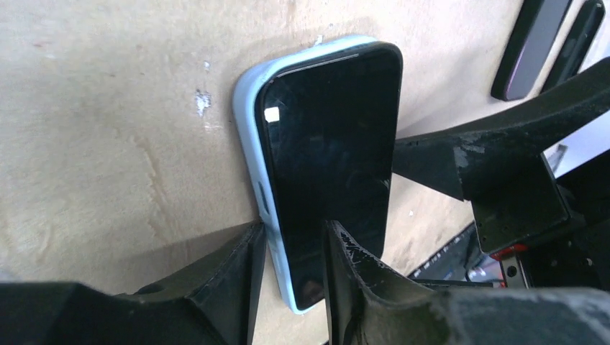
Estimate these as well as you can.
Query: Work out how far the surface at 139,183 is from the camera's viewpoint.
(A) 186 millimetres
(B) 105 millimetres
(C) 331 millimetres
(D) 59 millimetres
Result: B
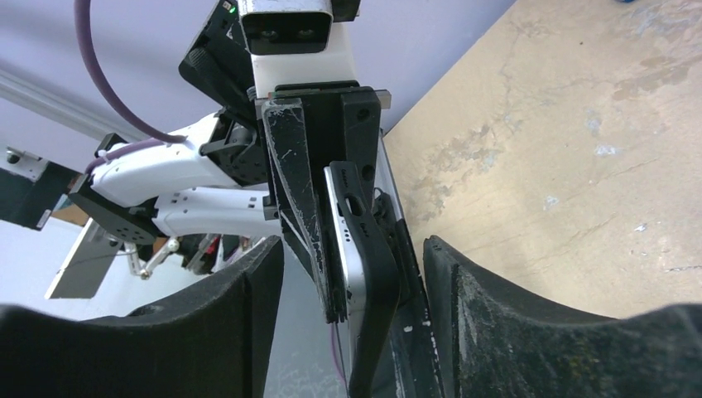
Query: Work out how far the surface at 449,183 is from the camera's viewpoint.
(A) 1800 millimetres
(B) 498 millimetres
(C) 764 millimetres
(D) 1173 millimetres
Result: B
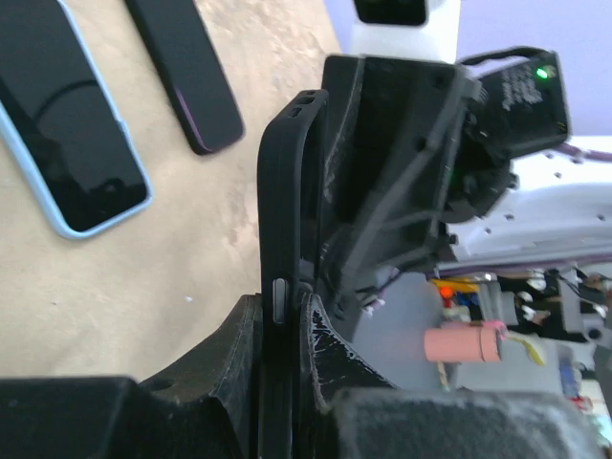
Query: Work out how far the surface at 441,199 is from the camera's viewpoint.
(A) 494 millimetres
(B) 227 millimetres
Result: B
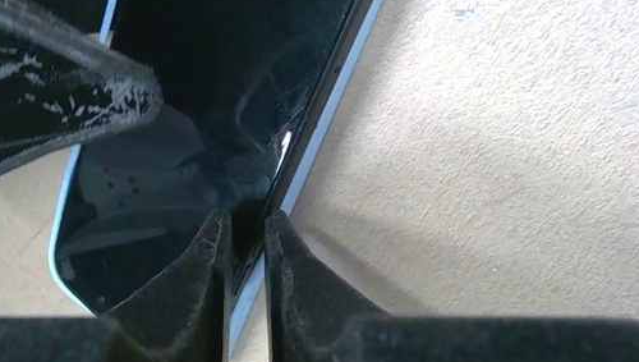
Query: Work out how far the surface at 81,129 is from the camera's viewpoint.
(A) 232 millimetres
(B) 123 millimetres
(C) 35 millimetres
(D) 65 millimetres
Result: B
